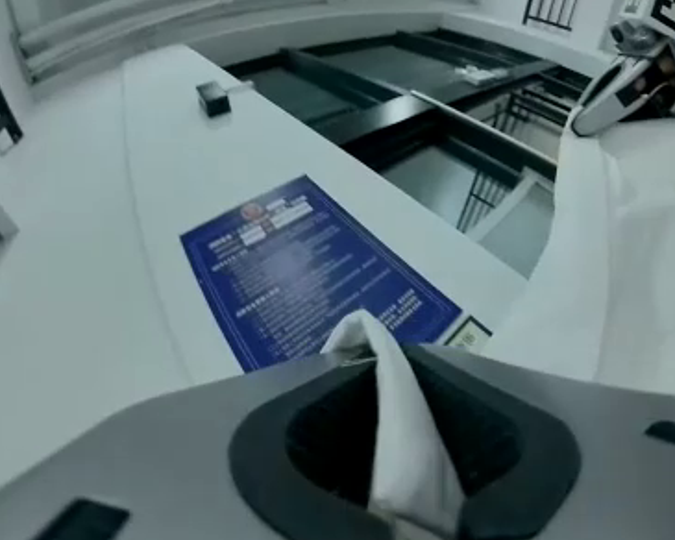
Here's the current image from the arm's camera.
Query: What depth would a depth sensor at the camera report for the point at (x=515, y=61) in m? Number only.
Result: 2.52
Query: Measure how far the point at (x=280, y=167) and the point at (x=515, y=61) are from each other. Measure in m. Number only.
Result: 3.91
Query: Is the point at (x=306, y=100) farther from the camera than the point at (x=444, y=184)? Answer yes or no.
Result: Yes
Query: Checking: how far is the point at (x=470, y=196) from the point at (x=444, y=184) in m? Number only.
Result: 0.14
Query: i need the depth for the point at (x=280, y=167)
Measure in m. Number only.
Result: 0.66
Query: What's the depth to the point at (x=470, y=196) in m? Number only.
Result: 1.15
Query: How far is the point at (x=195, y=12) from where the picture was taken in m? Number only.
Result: 1.81
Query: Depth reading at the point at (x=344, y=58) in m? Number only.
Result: 2.60
